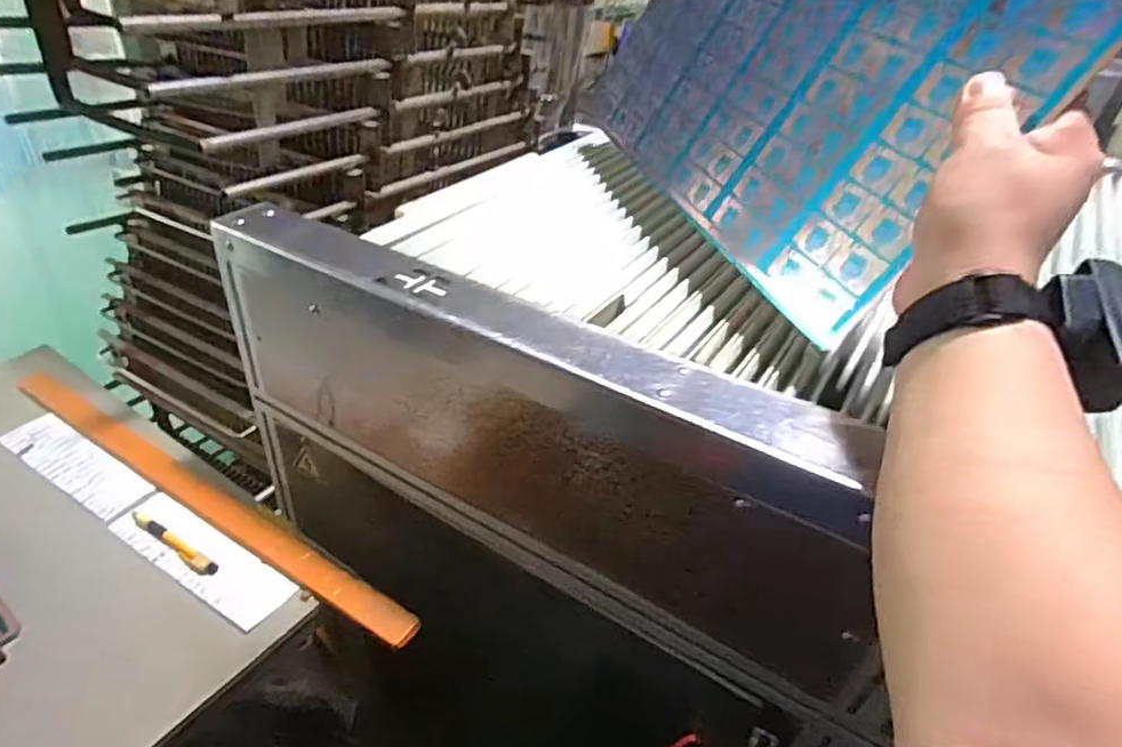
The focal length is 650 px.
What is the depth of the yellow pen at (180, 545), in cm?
63.3
